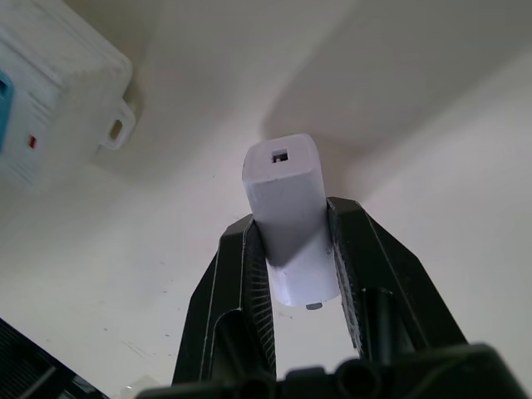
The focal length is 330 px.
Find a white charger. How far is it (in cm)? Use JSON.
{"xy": [284, 200], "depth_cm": 8.6}
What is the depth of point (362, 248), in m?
0.071
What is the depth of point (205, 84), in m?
0.107
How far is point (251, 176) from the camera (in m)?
0.087
